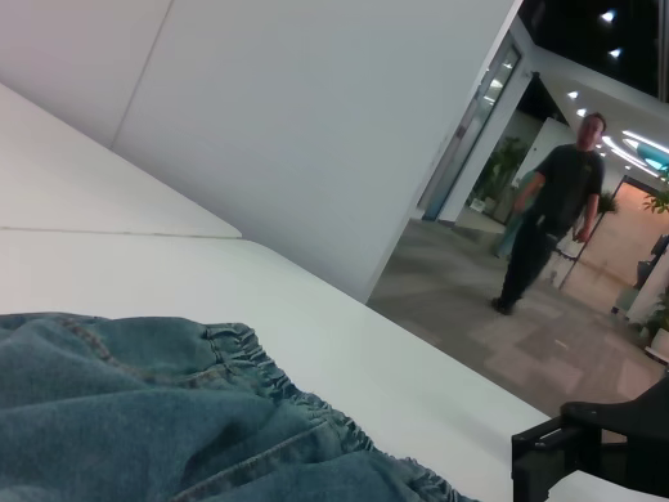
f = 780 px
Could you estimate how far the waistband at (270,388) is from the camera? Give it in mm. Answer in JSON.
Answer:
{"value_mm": 456}
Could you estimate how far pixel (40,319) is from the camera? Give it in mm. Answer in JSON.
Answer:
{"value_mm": 400}
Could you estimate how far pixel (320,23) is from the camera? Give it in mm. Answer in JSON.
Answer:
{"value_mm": 942}
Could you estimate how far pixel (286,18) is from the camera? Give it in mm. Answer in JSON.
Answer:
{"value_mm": 957}
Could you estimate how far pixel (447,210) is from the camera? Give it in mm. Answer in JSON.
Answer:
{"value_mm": 6334}
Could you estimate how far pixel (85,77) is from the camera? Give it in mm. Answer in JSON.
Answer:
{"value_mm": 1046}
